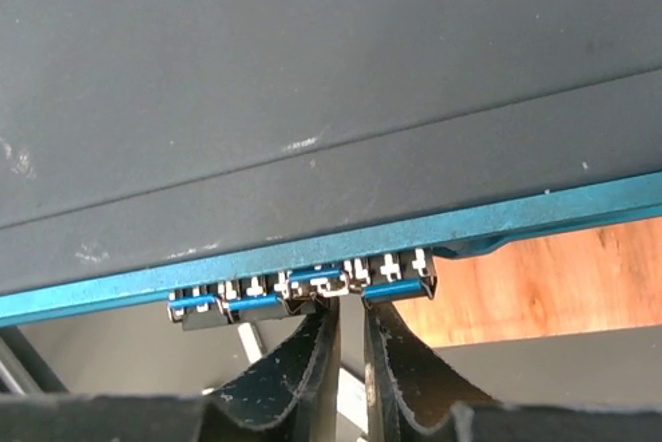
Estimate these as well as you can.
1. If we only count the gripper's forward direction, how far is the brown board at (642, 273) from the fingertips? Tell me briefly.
Roughly 0.110 metres.
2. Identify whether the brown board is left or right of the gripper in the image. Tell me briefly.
From what I can see, right.
